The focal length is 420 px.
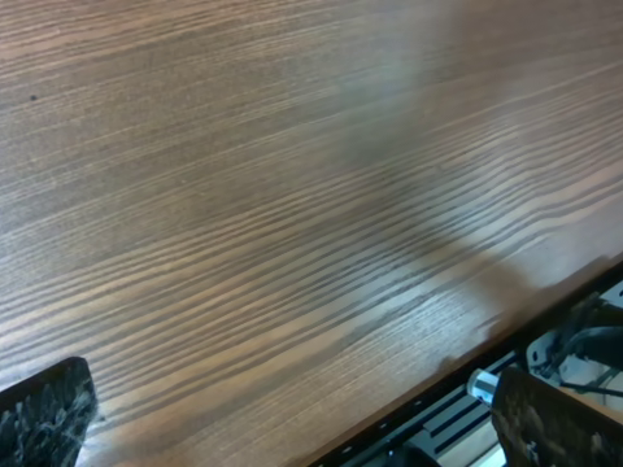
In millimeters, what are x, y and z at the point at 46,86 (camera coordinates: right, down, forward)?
(-158, -88, 244)

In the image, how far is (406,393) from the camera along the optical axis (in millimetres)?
396

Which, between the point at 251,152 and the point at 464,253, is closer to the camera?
the point at 251,152

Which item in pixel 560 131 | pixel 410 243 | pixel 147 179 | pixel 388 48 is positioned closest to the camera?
pixel 147 179

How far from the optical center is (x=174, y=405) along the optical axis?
304 millimetres

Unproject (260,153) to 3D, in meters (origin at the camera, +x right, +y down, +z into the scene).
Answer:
(-0.037, -0.058, 0.305)

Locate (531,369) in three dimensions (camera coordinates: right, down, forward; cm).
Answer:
(22.1, 13.6, 42.6)

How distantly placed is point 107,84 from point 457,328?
36.1 cm

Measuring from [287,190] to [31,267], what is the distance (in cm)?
17.6

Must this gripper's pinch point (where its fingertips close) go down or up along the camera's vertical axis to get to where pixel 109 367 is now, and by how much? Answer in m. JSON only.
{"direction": "down", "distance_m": 0.058}

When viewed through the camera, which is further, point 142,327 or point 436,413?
point 436,413

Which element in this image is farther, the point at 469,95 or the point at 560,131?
the point at 560,131

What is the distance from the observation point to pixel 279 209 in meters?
0.317

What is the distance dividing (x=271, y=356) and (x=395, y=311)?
118 millimetres

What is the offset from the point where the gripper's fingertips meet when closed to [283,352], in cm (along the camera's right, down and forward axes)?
(-1.9, 6.1, 24.0)

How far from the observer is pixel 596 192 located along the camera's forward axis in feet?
1.544

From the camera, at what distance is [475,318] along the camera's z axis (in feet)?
1.378

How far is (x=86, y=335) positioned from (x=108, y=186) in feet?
0.327

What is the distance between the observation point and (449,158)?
378 millimetres

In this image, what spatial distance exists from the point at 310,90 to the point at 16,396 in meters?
0.283

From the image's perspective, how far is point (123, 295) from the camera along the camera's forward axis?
0.914 ft

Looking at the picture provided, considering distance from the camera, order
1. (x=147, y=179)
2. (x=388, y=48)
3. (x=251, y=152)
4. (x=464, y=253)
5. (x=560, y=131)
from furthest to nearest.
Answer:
1. (x=560, y=131)
2. (x=464, y=253)
3. (x=388, y=48)
4. (x=251, y=152)
5. (x=147, y=179)

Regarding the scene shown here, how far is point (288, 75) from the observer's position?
1.004 feet

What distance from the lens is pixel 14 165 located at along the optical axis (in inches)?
9.56

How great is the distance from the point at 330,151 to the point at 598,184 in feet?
1.101

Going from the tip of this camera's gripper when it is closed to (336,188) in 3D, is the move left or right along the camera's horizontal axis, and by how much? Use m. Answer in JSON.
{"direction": "right", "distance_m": 0.024}

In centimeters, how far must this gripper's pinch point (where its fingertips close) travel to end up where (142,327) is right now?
22.5
